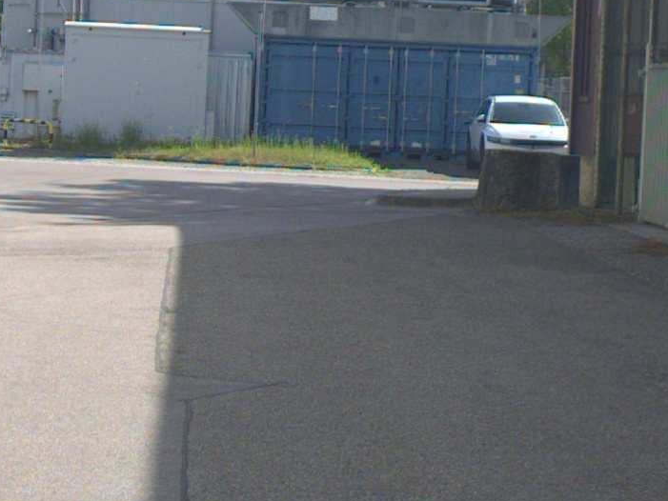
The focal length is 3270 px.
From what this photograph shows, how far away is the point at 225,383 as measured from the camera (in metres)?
16.8

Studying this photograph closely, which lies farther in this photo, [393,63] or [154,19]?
[154,19]

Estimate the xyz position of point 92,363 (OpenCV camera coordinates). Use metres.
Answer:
(-1.31, 0.61, 17.76)

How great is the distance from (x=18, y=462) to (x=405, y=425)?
246cm

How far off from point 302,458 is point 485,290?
39.1 feet

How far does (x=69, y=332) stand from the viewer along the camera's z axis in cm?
1984

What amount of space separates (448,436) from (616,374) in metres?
3.45

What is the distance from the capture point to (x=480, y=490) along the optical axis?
1266cm

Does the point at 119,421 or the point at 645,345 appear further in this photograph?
the point at 645,345

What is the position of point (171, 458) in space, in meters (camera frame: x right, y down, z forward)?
(-0.67, 0.85, 13.52)

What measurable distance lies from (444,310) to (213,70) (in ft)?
157

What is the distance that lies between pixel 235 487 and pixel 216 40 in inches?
2269

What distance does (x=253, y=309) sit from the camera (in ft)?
72.7

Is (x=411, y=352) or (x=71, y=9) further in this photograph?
(x=71, y=9)

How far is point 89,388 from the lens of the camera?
53.8 ft

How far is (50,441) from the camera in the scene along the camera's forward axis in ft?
46.3

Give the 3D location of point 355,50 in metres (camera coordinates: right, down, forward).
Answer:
(0.47, -4.29, 70.77)

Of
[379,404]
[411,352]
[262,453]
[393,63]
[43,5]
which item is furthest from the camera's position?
[43,5]

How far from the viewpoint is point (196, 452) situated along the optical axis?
45.1ft

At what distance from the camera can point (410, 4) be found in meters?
76.6

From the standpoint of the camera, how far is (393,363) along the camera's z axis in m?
18.3

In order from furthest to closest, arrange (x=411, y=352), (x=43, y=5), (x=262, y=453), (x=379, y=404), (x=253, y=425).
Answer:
(x=43, y=5), (x=411, y=352), (x=379, y=404), (x=253, y=425), (x=262, y=453)

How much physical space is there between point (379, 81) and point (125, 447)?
2249 inches
